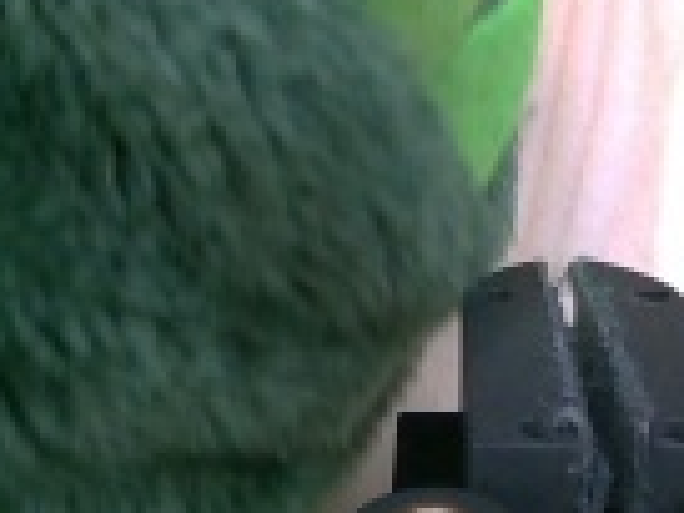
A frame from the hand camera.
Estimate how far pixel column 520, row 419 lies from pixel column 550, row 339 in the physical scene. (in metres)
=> 0.014m.
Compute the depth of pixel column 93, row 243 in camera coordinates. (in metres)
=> 0.101m.
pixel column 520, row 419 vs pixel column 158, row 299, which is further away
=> Pixel column 158, row 299.
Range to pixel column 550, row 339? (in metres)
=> 0.092m.
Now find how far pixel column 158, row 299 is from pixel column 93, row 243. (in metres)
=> 0.008m.
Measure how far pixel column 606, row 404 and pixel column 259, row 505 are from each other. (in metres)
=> 0.031m.
